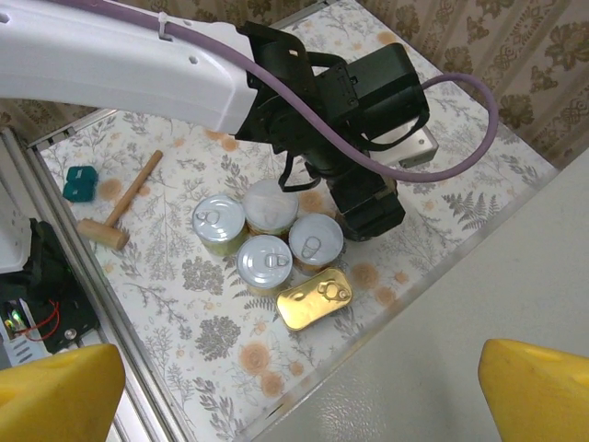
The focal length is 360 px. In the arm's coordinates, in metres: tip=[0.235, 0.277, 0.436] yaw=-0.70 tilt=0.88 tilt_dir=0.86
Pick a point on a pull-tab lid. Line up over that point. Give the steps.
Pull-tab lid: at (264, 258)
Spot straight below the gripper: (293, 385)
Gap right in the image ≈ -0.037 m
Gap up in the image ≈ 0.154 m
Image right, in the arm's axes = (cos(yaw), sin(yaw)) = (cos(-0.70), sin(-0.70)) = (0.765, -0.644)
Image up, in the arm's axes = (-sin(yaw), cos(yaw)) = (0.644, 0.765)
Move = gap right * image right + gap up * image up = -0.037 * (0.765, -0.644) + 0.154 * (0.644, 0.765) = (0.071, 0.142) m
Goal = tip + move = (0.235, 0.277) + (0.071, 0.142) = (0.306, 0.419) m
Length of the move = sqrt(0.071^2 + 0.142^2) = 0.159 m
Lined up before the move (within 0.02 m)? 0.159 >= 0.02, so no
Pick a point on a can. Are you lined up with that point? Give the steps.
Can: at (316, 237)
Spot straight below the gripper: (293, 385)
Gap right in the image ≈ 0.033 m
Gap up in the image ≈ 0.185 m
Image right, in the arm's axes = (cos(yaw), sin(yaw)) = (cos(-0.70), sin(-0.70)) = (0.765, -0.644)
Image up, in the arm's axes = (-sin(yaw), cos(yaw)) = (0.644, 0.765)
Move = gap right * image right + gap up * image up = 0.033 * (0.765, -0.644) + 0.185 * (0.644, 0.765) = (0.144, 0.120) m
Goal = tip + move = (0.235, 0.277) + (0.144, 0.120) = (0.379, 0.397) m
Length of the move = sqrt(0.144^2 + 0.120^2) = 0.187 m
Lined up (within 0.02 m)? 0.187 >= 0.02, so no
